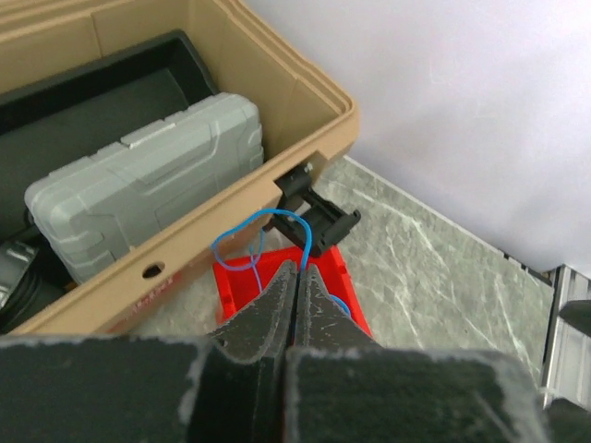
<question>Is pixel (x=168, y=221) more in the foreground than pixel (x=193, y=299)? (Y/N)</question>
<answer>Y</answer>
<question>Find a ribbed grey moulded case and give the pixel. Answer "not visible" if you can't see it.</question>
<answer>(x=150, y=180)</answer>
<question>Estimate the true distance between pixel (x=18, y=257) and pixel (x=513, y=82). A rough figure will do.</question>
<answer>459 millimetres</answer>
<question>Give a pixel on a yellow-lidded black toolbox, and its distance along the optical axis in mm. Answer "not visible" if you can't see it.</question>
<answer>not visible</answer>
